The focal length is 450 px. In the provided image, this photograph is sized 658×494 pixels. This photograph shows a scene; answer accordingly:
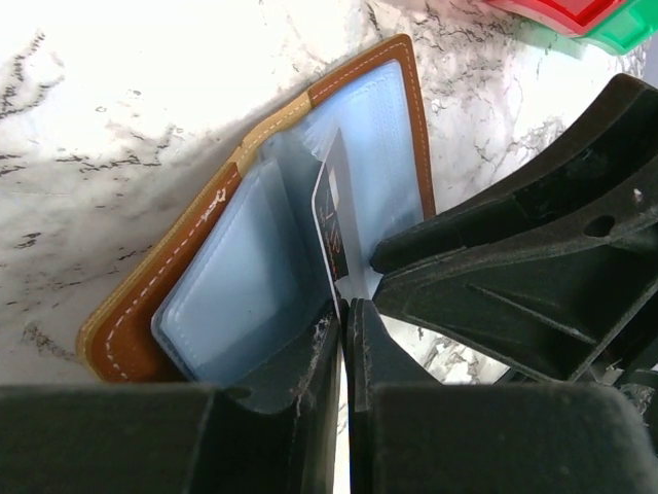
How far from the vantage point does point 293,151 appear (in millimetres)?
129

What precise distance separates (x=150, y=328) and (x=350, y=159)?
0.09 metres

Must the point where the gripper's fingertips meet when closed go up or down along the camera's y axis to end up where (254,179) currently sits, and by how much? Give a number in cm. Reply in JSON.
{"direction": "up", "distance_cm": 3.9}

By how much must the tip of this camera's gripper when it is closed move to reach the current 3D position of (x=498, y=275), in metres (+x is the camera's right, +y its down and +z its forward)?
(0.053, -0.011, 0.002)

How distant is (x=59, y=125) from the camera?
10.2cm

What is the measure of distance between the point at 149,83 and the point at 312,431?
92 mm

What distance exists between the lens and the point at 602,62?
0.40 metres

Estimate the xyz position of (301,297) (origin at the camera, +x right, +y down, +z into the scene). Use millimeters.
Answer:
(-8, 16, 144)

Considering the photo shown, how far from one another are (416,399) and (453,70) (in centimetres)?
21.2

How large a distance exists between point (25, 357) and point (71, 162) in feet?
0.15

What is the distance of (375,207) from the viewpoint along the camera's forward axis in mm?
176

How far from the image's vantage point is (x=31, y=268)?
0.343 ft

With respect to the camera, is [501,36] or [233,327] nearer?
[233,327]

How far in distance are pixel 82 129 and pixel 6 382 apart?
6.0 cm

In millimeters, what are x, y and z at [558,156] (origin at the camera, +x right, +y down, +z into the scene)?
(88, -35, 164)

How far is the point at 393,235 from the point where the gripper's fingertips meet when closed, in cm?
5.4

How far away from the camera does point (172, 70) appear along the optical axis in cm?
11.7

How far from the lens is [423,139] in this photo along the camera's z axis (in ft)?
0.62

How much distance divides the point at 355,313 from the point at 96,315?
0.208ft

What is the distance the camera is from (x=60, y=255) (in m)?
0.11

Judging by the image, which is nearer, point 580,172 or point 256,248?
point 256,248

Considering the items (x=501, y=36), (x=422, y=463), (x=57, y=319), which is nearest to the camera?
(x=422, y=463)

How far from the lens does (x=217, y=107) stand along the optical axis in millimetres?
128

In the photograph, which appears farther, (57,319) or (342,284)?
(342,284)

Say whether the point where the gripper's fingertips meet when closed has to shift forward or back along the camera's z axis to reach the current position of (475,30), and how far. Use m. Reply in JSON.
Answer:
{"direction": "forward", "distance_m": 0.070}

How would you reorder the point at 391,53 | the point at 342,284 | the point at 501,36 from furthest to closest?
1. the point at 501,36
2. the point at 391,53
3. the point at 342,284

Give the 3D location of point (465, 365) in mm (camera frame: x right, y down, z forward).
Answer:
(97, 84, 307)
